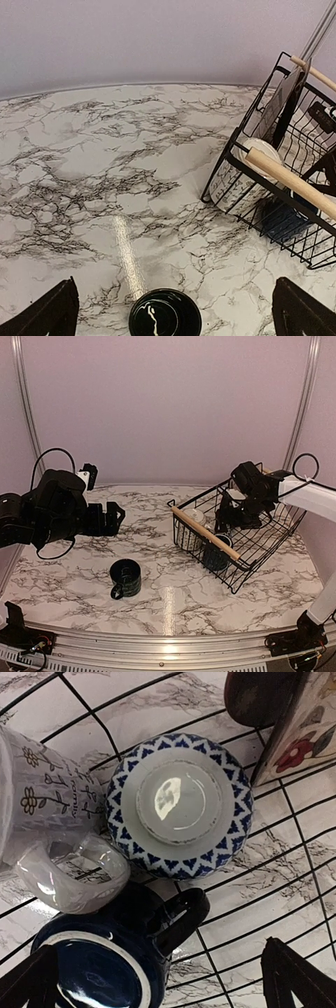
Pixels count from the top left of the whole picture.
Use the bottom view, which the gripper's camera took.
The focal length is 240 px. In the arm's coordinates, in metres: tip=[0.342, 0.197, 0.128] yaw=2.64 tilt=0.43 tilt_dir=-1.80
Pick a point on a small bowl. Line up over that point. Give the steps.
Small bowl: pixel (179, 805)
Where the gripper would land: (165, 928)
Offset right in the image ~ 0.007 m
Offset up in the image ~ 0.068 m
Image right, in the arm's axes = (cos(yaw), sin(yaw)) = (cos(2.64), sin(2.64)) = (-0.877, 0.481)
Image up, in the arm's axes = (-sin(yaw), cos(yaw)) = (-0.481, -0.877)
Move = offset right * image right + offset up * image up = 0.007 * (-0.877, 0.481) + 0.068 * (-0.481, -0.877) = (-0.039, -0.056) m
Goal = tip + move = (0.342, 0.197) + (-0.039, -0.056) = (0.303, 0.141) m
Length of the move = sqrt((-0.039)**2 + (-0.056)**2) = 0.068 m
Already lined up (within 0.02 m)? 0.068 >= 0.02, so no
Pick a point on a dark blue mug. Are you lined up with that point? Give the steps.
Dark blue mug: pixel (98, 966)
Where the gripper would land: (165, 928)
Offset right in the image ~ -0.033 m
Offset up in the image ~ -0.016 m
Image right, in the arm's axes = (cos(yaw), sin(yaw)) = (cos(2.64), sin(2.64)) = (-0.877, 0.481)
Image up, in the arm's axes = (-sin(yaw), cos(yaw)) = (-0.481, -0.877)
Move = offset right * image right + offset up * image up = -0.033 * (-0.877, 0.481) + (-0.016) * (-0.481, -0.877) = (0.037, -0.002) m
Goal = tip + move = (0.342, 0.197) + (0.037, -0.002) = (0.379, 0.195) m
Length of the move = sqrt(0.037**2 + (-0.002)**2) = 0.037 m
Lined up (within 0.02 m)? 0.037 >= 0.02, so no
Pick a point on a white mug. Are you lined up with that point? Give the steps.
White mug: pixel (15, 798)
Where the gripper would land: (165, 928)
Offset right in the image ~ -0.055 m
Offset up in the image ~ 0.068 m
Image right, in the arm's axes = (cos(yaw), sin(yaw)) = (cos(2.64), sin(2.64)) = (-0.877, 0.481)
Image up, in the arm's axes = (-sin(yaw), cos(yaw)) = (-0.481, -0.877)
Move = offset right * image right + offset up * image up = -0.055 * (-0.877, 0.481) + 0.068 * (-0.481, -0.877) = (0.016, -0.086) m
Goal = tip + move = (0.342, 0.197) + (0.016, -0.086) = (0.358, 0.111) m
Length of the move = sqrt(0.016**2 + (-0.086)**2) = 0.087 m
Lined up (within 0.02 m)? 0.087 >= 0.02, so no
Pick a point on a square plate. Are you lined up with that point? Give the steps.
Square plate: pixel (330, 714)
Where the gripper would land: (165, 928)
Offset right in the image ~ 0.102 m
Offset up in the image ~ 0.124 m
Image right, in the arm's axes = (cos(yaw), sin(yaw)) = (cos(2.64), sin(2.64)) = (-0.877, 0.481)
Image up, in the arm's axes = (-sin(yaw), cos(yaw)) = (-0.481, -0.877)
Move = offset right * image right + offset up * image up = 0.102 * (-0.877, 0.481) + 0.124 * (-0.481, -0.877) = (-0.149, -0.060) m
Goal = tip + move = (0.342, 0.197) + (-0.149, -0.060) = (0.193, 0.137) m
Length of the move = sqrt((-0.149)**2 + (-0.060)**2) = 0.161 m
Lined up (within 0.02 m)? 0.161 >= 0.02, so no
